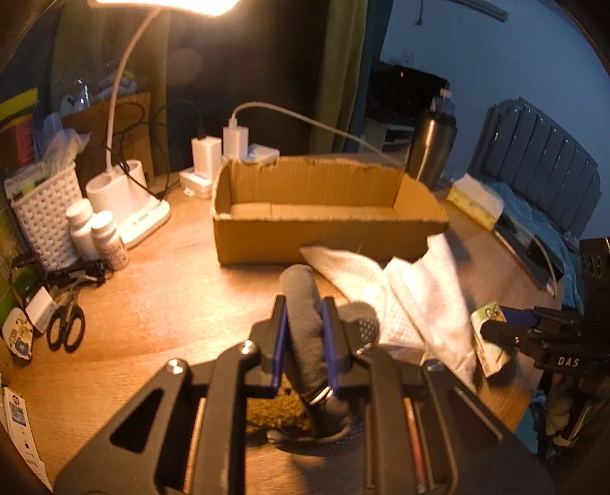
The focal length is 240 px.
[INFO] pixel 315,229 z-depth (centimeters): 20
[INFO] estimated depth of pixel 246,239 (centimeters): 21
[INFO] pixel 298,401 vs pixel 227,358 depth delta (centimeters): 5
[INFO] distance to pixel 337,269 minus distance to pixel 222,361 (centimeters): 15
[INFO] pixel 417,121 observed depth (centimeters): 37
